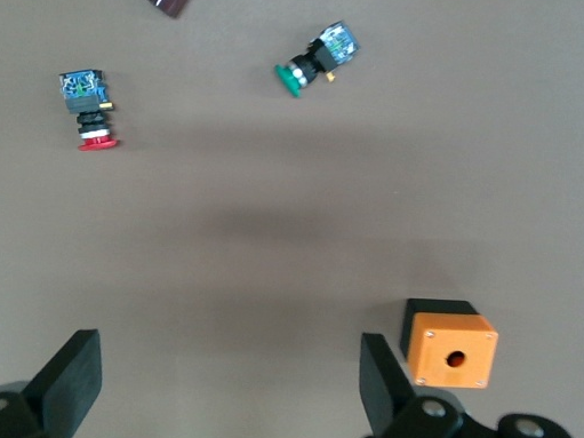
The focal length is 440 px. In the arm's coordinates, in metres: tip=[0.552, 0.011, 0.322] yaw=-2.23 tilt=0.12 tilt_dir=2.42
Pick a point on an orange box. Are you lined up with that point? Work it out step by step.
Orange box: pixel (452, 345)
Where the gripper would land: (252, 168)
Gap right in the image ≈ 0.210 m
Gap up in the image ≈ -0.181 m
Image right, in the arm's axes = (cos(yaw), sin(yaw)) = (cos(-2.23), sin(-2.23)) = (-0.612, -0.790)
Image up, in the arm's axes = (-sin(yaw), cos(yaw)) = (0.790, -0.612)
Move = gap right × image right + gap up × image up = 0.210 × (-0.612, -0.790) + (-0.181) × (0.790, -0.612) = (-0.272, -0.055) m
Goal = tip + move = (0.552, 0.011) + (-0.272, -0.055) = (0.280, -0.044) m
Length of the move = √((-0.272)² + (-0.055)²) = 0.278 m
Lined up (within 0.02 m)? 0.278 ≥ 0.02, so no
